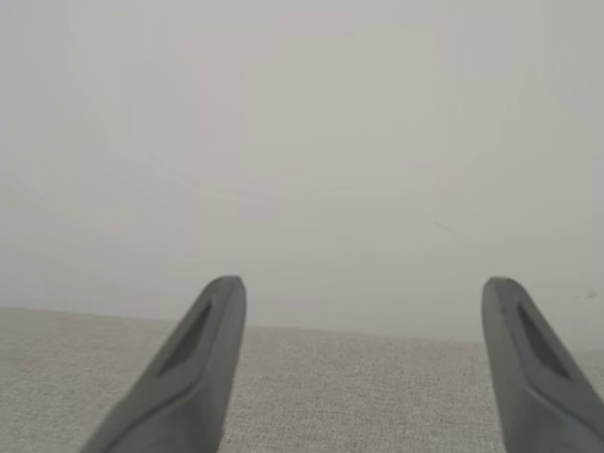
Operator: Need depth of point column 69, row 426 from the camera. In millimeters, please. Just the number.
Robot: 323
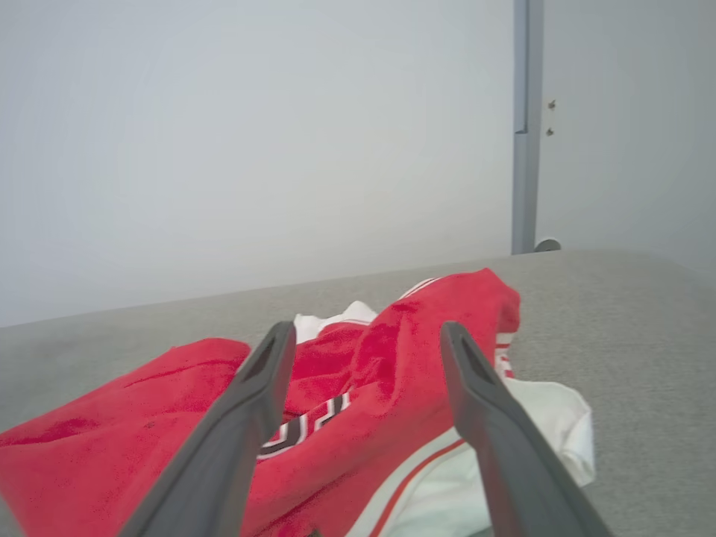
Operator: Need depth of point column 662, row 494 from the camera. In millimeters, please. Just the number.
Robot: 165
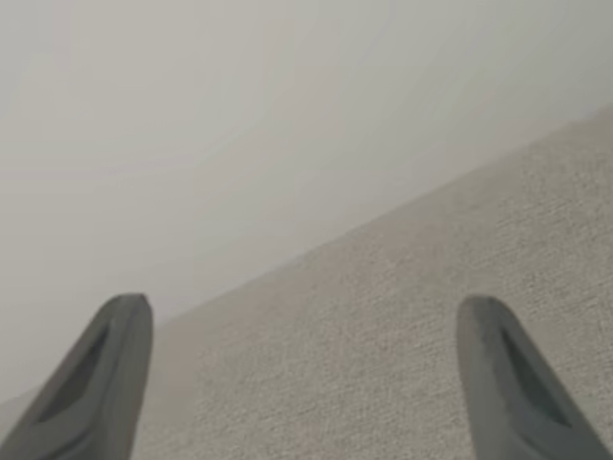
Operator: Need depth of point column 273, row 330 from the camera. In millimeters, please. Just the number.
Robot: 381
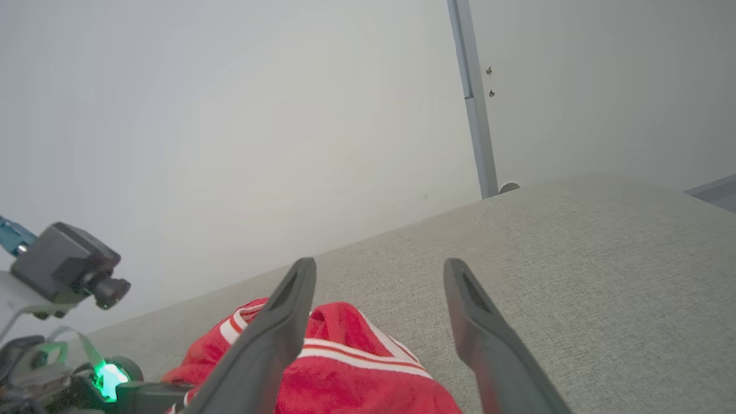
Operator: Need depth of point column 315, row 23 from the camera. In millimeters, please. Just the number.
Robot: 500
